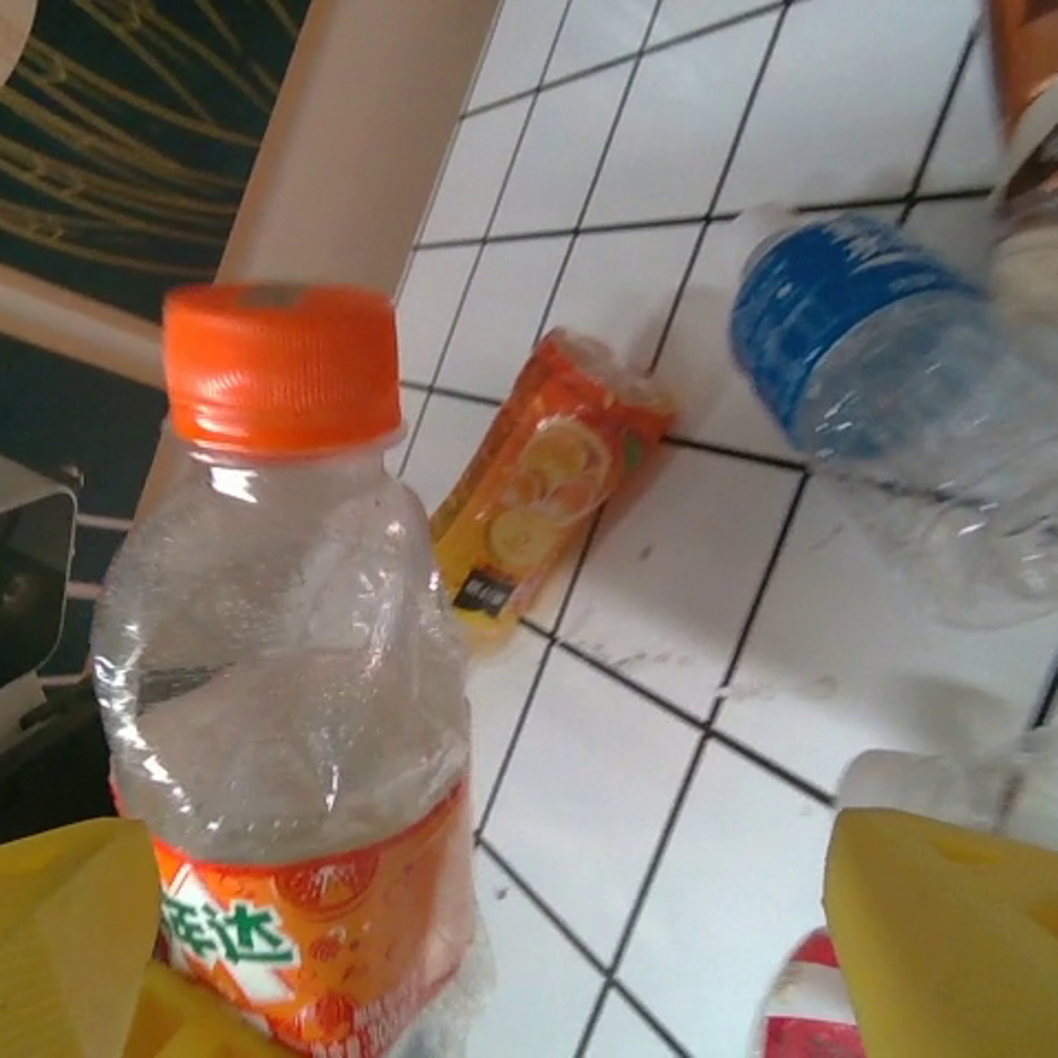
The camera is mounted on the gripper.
how wide would u say the orange cap located at 281,364 is
I need it in meters. Tell me briefly. 0.031 m wide.
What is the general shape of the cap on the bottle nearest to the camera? A short cylinder
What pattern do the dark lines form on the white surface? A grid of tiles
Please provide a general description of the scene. Several crumpled plastic bottles lie on or stand above a white surface marked with dark lines. The nearest bottle is clear, with an orange cap and an orange label, and others have blue or orange labels. Yellow gripper parts are visible at the lower edges of the photo.
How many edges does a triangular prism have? Nine edges
Depth of the orange cap located at 281,364 from the viewer? I need it in meters. Answer in a sentence. I'd say 0.111 m.
